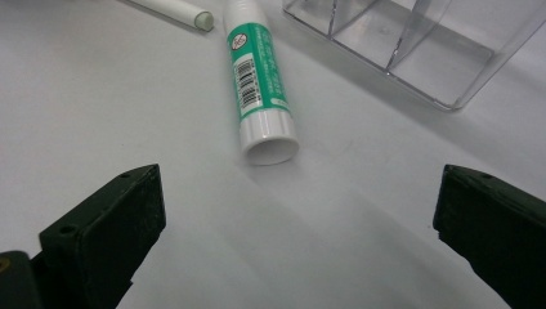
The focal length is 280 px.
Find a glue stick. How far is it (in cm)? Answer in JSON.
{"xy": [260, 83], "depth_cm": 12.7}
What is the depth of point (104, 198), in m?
0.066
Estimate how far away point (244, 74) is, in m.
0.132
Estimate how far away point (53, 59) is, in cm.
17.5
